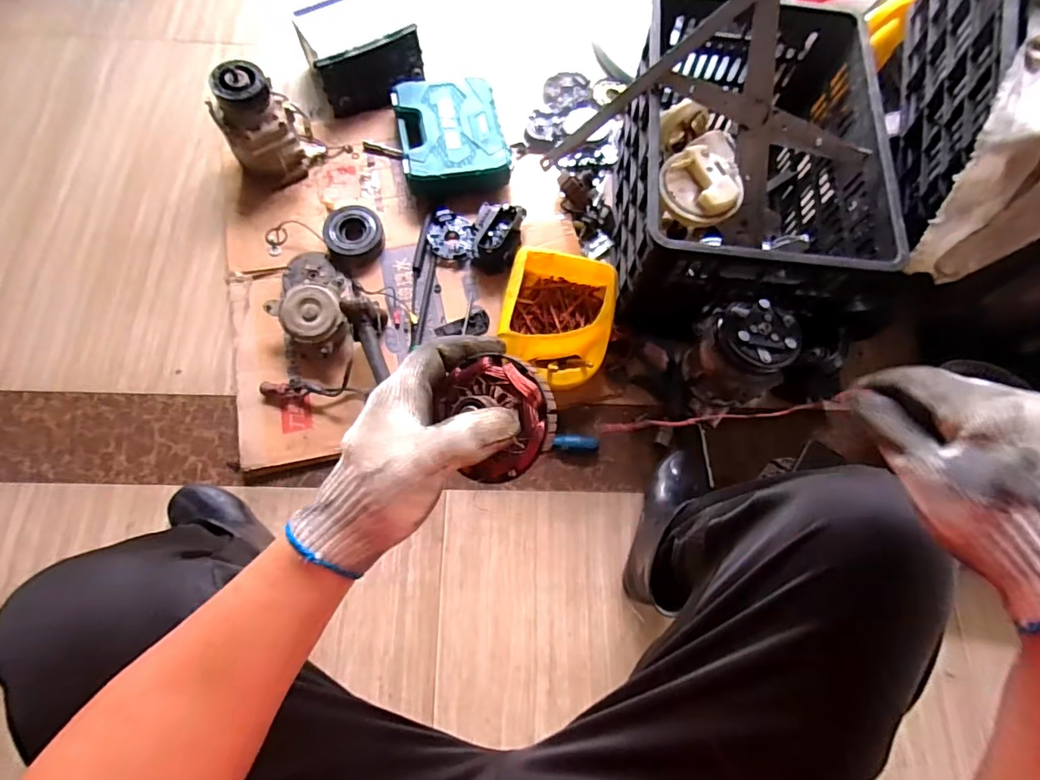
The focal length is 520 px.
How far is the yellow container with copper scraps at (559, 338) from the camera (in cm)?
86.9
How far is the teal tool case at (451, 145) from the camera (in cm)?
102.3
